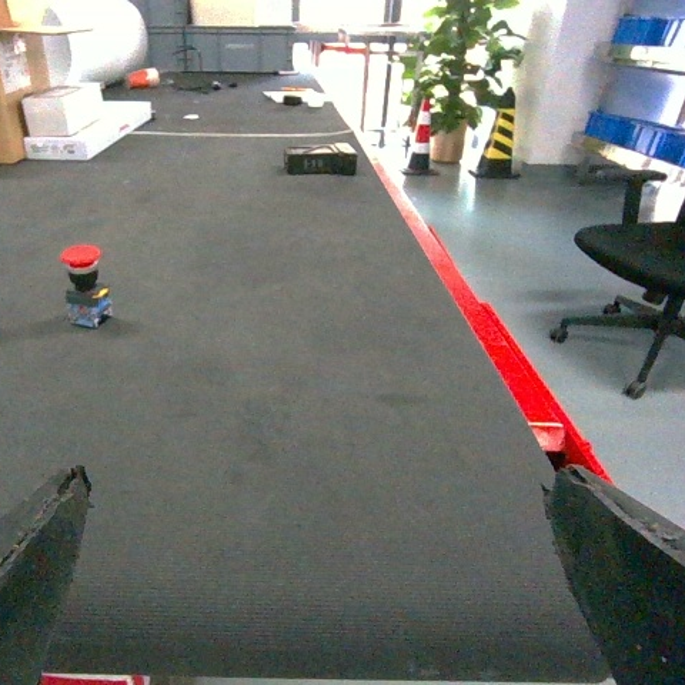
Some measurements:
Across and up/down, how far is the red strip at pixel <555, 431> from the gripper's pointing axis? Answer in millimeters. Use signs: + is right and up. (227, -219)
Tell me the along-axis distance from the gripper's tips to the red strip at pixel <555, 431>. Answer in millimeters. 302
